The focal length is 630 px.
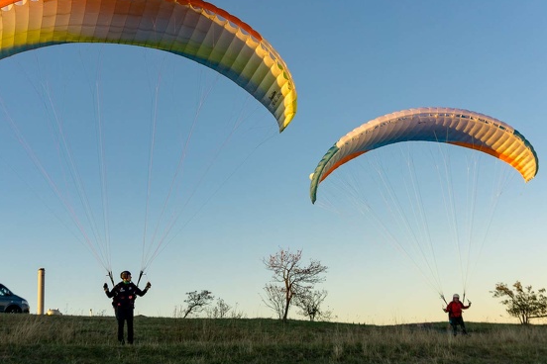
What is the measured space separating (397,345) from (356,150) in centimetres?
700

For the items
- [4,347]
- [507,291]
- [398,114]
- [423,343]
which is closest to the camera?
[4,347]

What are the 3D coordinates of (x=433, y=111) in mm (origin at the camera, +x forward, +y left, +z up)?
(19771, -5021, 2218)

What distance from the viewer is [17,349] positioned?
1322 cm

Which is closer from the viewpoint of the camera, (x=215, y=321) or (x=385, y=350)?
(x=385, y=350)

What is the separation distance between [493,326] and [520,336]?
660 cm

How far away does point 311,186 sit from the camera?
774 inches

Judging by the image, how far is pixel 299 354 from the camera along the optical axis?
14.3 m

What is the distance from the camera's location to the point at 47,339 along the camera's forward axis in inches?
598

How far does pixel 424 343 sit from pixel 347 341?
2.04 m

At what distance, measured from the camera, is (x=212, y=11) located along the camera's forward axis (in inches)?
541

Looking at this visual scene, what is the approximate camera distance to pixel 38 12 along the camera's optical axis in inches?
511

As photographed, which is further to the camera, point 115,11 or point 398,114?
point 398,114

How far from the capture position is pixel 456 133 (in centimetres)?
2066

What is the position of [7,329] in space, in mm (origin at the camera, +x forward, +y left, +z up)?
(17721, 7419, -4139)

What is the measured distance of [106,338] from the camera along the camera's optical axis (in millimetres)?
16228

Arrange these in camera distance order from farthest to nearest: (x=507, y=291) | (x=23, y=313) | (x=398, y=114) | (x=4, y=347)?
(x=507, y=291)
(x=23, y=313)
(x=398, y=114)
(x=4, y=347)

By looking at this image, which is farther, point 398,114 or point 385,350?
point 398,114

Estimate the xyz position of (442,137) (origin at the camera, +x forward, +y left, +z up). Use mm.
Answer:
(20915, -5618, 1463)

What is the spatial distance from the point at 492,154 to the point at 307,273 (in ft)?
57.1

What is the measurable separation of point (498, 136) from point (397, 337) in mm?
7683

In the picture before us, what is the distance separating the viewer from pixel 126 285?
1497 centimetres

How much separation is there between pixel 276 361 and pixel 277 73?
6677mm
